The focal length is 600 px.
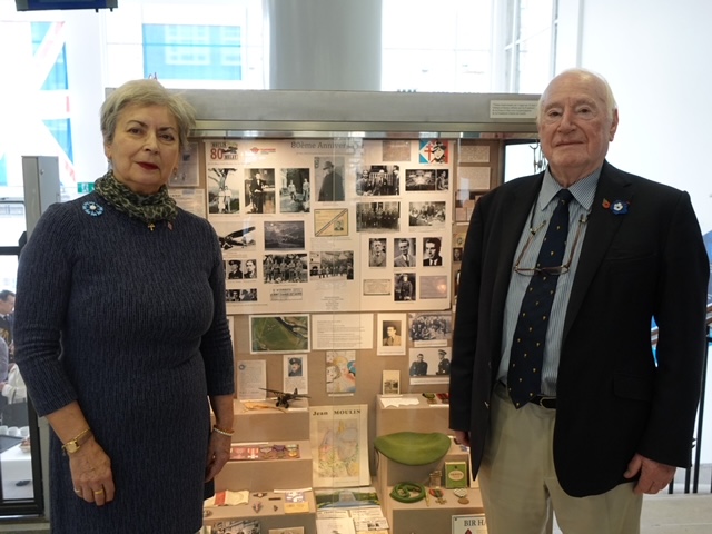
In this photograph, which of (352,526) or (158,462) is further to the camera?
(352,526)

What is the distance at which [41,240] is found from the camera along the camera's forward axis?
1.30 metres

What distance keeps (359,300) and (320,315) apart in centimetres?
17

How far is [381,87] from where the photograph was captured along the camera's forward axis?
2.75m

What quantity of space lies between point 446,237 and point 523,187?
0.68 metres

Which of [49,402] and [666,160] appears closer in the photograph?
[49,402]

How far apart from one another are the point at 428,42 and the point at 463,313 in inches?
359

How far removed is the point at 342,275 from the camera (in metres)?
2.38

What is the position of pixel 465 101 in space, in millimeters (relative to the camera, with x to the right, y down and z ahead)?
(383, -578, 2100)

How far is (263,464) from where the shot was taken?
235 cm

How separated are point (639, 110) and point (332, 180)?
17.6ft

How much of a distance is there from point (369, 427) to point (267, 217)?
97cm

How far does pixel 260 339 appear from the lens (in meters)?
2.46

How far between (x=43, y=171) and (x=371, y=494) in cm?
181

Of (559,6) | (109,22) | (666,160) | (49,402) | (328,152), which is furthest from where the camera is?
(109,22)

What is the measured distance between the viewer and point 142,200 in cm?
142

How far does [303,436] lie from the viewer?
2430 millimetres

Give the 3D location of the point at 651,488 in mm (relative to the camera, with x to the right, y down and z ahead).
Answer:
(773, 581, 1572)

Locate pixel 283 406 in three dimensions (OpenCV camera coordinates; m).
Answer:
(-0.30, 0.57, 2.44)

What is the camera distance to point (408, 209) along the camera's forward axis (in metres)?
2.40

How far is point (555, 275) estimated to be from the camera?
1604 mm

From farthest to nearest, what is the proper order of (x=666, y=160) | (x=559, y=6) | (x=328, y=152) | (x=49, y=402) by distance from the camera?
(x=559, y=6)
(x=666, y=160)
(x=328, y=152)
(x=49, y=402)

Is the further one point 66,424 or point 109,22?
point 109,22
